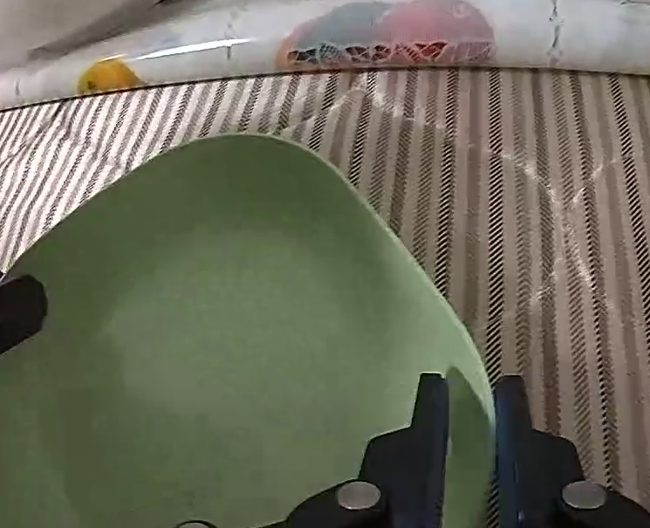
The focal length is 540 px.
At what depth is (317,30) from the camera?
0.607 feet

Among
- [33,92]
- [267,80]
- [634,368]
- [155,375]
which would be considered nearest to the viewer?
[634,368]

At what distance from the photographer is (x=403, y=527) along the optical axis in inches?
2.85

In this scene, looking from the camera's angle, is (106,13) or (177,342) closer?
(177,342)

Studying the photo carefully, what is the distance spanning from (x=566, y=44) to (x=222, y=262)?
0.137 meters

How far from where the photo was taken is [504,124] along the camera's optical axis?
176 mm

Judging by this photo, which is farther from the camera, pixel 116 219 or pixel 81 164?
pixel 81 164

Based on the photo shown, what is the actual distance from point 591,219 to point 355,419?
94mm

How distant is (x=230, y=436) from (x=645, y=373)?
0.383 ft

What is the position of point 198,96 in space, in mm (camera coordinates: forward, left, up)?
(213, 55, 68)

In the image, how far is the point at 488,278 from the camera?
0.151 meters

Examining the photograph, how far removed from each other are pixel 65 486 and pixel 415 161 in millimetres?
155

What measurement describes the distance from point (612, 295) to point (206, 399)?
12.2 cm

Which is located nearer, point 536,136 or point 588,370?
point 588,370

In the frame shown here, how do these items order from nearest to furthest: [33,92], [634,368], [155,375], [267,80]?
[634,368] < [155,375] < [267,80] < [33,92]

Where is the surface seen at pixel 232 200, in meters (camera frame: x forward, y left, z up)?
(0.158, 0.028, 0.018)

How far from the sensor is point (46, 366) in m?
0.154

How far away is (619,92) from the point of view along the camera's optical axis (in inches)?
6.79

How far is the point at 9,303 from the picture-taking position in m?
0.141

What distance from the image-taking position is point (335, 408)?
13.8cm

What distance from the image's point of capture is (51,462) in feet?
0.475

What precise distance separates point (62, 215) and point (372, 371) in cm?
14.3

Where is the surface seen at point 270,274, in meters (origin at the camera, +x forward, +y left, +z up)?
(0.153, 0.016, -0.003)
